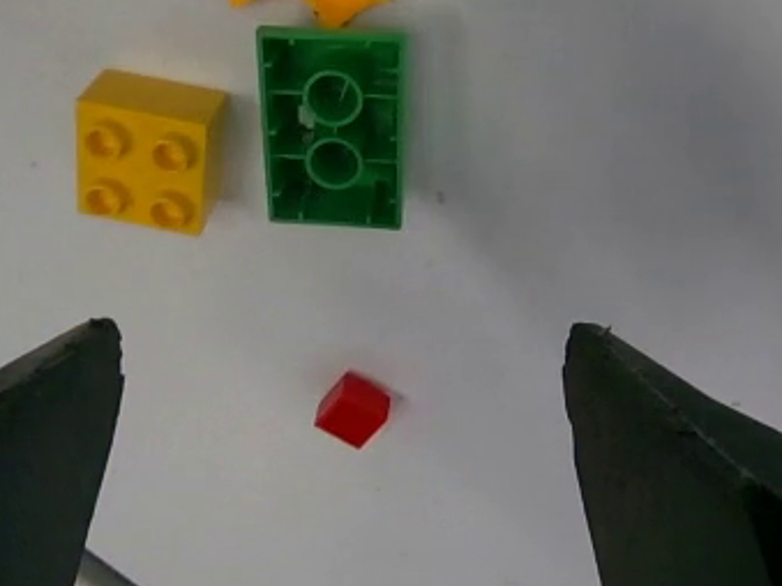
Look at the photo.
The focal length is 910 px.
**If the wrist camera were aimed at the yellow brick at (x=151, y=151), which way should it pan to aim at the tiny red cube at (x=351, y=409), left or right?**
right

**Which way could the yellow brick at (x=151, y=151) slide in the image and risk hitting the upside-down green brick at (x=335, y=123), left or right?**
right

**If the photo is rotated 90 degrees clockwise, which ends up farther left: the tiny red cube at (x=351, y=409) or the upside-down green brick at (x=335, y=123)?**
the tiny red cube

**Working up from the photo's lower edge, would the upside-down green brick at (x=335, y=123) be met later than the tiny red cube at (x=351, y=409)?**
yes

